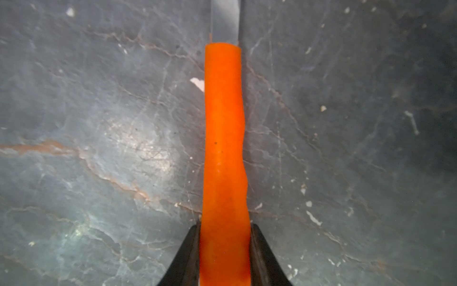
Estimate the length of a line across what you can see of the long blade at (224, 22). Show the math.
Physical size ≈ 1.3 cm
Edges: (210, 22), (239, 23)
Apparent size = √((239 - 210)² + (23 - 22)²) = 29 px
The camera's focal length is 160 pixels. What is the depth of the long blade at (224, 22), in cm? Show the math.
Depth = focal length × physical size / apparent size = 160 × 1.3 / 29 = 7.2 cm
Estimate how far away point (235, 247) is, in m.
0.079
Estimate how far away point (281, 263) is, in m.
0.105
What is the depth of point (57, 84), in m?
0.077
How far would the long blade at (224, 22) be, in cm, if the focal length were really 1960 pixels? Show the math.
Depth = focal length × physical size / apparent size = 1960 × 1.3 / 29 = 87.9 cm
